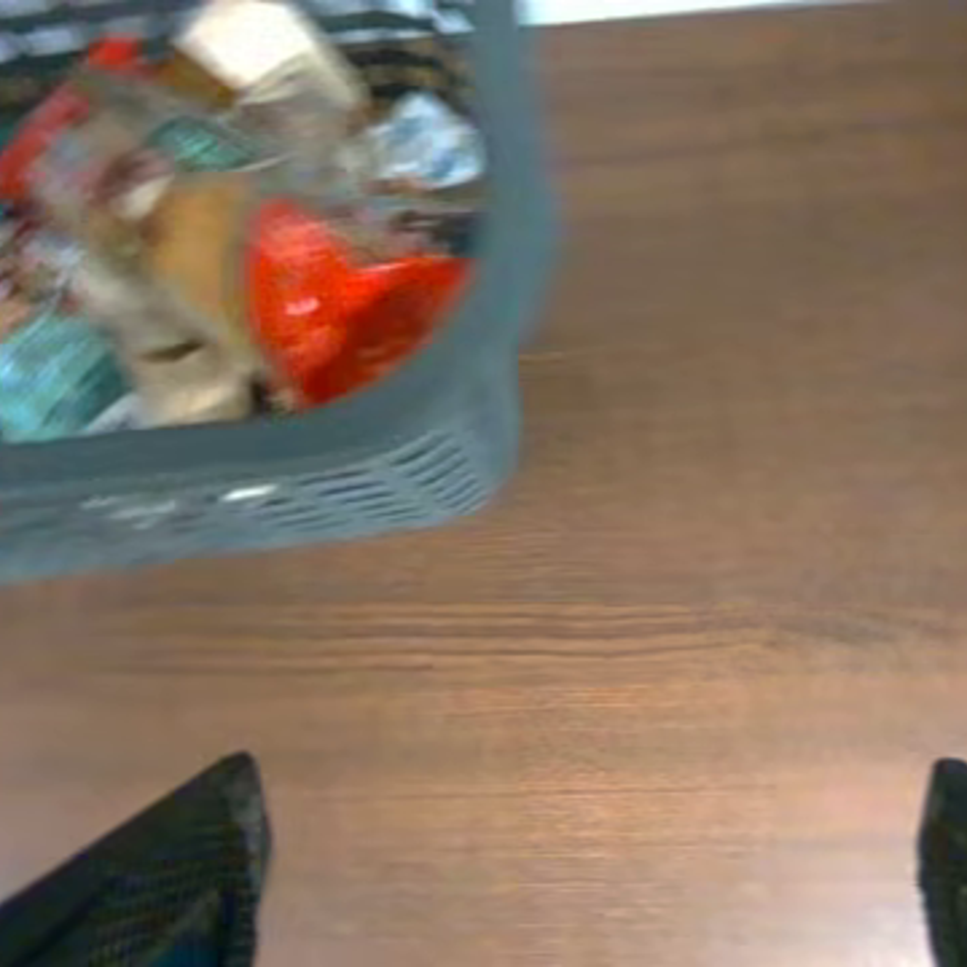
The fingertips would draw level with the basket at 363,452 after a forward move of 5.5 in.
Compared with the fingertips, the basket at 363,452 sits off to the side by 2.5 in left.
